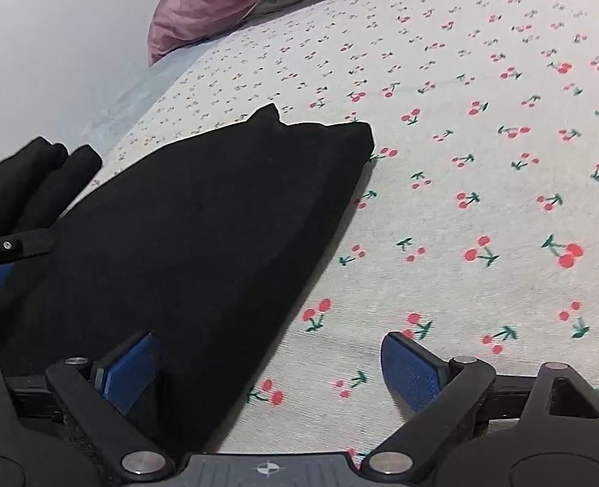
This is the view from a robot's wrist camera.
Prompt: which of point column 323, row 292 and point column 300, row 78 does the camera see from farther away
Use a full sentence.
Response: Measured from the camera, the farther of point column 323, row 292 and point column 300, row 78 is point column 300, row 78.

Prompt: Who's closer to the camera, point column 236, row 372 or point column 313, row 45? Use a full sentence.
Response: For point column 236, row 372 versus point column 313, row 45, closer to the camera is point column 236, row 372.

Prompt: Answer this for the image: point column 8, row 223 closer to the camera than point column 45, row 151? Return a boolean.
Response: true

Prompt: What's the depth of point column 251, row 336 in this frame? Use a full sentence.
Response: Relative to the camera, point column 251, row 336 sits at a depth of 16.2 centimetres.

